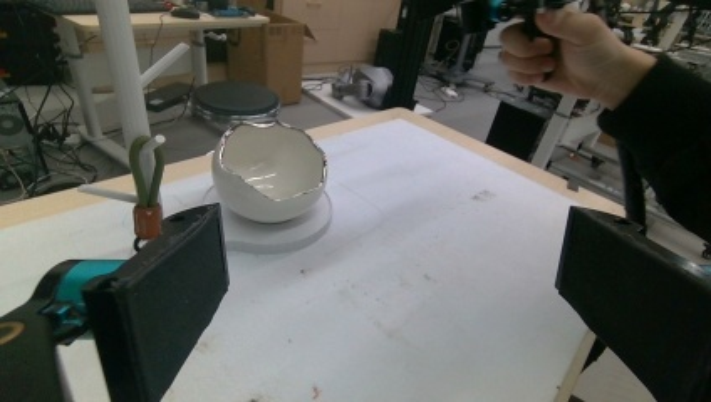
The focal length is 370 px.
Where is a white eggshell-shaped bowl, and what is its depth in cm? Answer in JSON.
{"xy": [270, 164], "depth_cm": 47.8}
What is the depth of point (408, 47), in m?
2.148
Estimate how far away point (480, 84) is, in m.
3.771
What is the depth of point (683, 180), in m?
0.313
